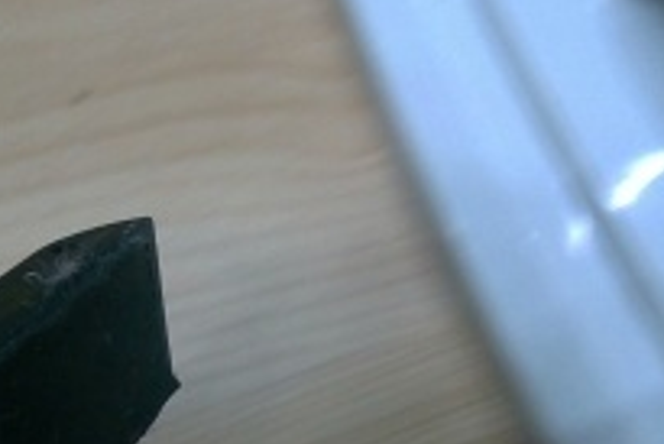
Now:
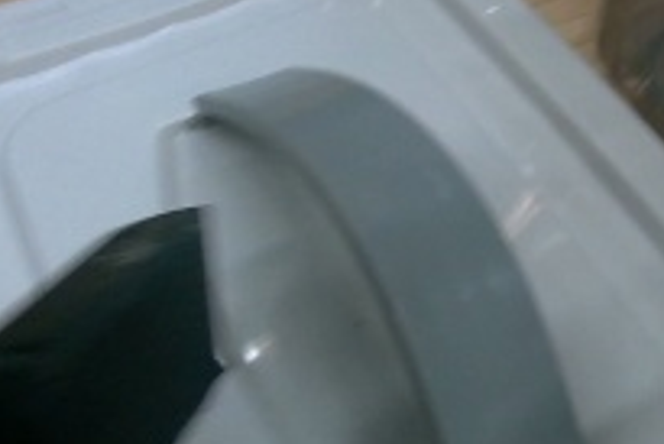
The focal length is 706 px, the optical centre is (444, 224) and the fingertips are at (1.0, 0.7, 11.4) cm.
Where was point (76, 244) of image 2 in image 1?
[545, 60]
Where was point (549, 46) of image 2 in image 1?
out of view
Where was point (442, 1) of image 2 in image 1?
out of view
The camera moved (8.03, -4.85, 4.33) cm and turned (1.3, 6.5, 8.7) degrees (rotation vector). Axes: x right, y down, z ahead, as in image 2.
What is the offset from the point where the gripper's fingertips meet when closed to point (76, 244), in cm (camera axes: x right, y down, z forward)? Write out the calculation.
Match in image 1: (545, 60)
Lens distortion: small
With the camera's turn undone = (545, 60) rotated by (-1.3, -6.5, -8.7) degrees = (440, 71)
Parallax in x = 440 − 76 = 364 px
Pixels from centre = 440 − 444 = -4 px
Depth = (focal length × move right − pixels from centre × move ahead) ÷ parallax = (706 × 8.03 − (-4) × 4.33) ÷ 364 = (5669.18 − (-17.32)) ÷ 364 = 5686.5 ÷ 364 = 15.6 cm
Right of the camera = (x − centre x) × depth ÷ focal length = (76 − 444) × 15.6 ÷ 706 = -8.1 cm
Down from the camera = (y − centre y) × depth ÷ focal length = (244 − 224) × 15.6 ÷ 706 = 0.4 cm
From the fingertips = (right, down, depth) − fingertips = (-8.1, 0.4, 15.6) − (1.0, 0.7, 11.4) = (-9.1, -0.3, 4.2) cm
Is that point where the fingertips would close? no
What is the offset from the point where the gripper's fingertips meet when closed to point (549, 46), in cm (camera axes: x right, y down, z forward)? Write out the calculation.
Match in image 1: out of view, so can't triangulate
Depth ≈ 19.4 cm
Right of the camera = (x − centre x) × depth ÷ focal length = (549 − 444) × 19.4 ÷ 706 = 2.9 cm
Down from the camera = (y − centre y) × depth ÷ focal length = (46 − 224) × 19.4 ÷ 706 = -4.9 cm
From the fingertips = (right, down, depth) − fingertips = (2.9, -4.9, 19.4) − (1.0, 0.7, 11.4) = (1.9, -5.6, 8.0) cm
Is that point where the fingertips would close? no
